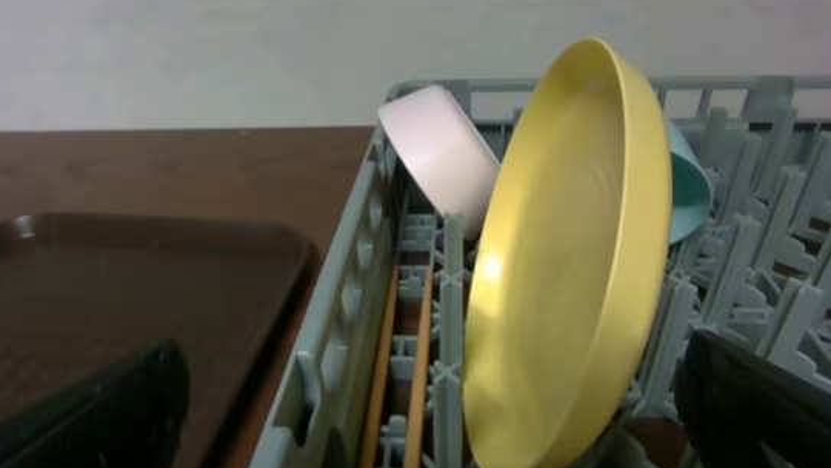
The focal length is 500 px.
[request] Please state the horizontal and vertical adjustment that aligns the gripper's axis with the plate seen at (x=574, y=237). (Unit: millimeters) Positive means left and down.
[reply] (-72, 48)
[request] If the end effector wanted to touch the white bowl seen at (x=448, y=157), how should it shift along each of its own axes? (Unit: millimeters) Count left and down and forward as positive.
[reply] (-13, 36, 218)
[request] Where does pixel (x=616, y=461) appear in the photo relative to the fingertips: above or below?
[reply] Below.
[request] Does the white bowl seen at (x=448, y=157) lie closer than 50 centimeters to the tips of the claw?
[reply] Yes.
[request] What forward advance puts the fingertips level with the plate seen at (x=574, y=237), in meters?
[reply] 0.14
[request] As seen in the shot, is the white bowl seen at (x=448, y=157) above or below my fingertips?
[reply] Above.
